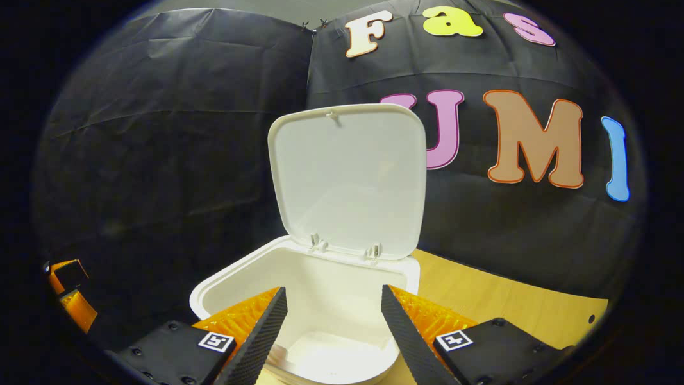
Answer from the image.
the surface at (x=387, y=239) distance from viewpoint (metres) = 0.23
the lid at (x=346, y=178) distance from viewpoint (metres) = 0.22
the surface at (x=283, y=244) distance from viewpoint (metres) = 0.28
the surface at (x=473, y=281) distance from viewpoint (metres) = 0.50
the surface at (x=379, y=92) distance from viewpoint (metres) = 0.74
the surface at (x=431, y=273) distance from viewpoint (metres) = 0.58
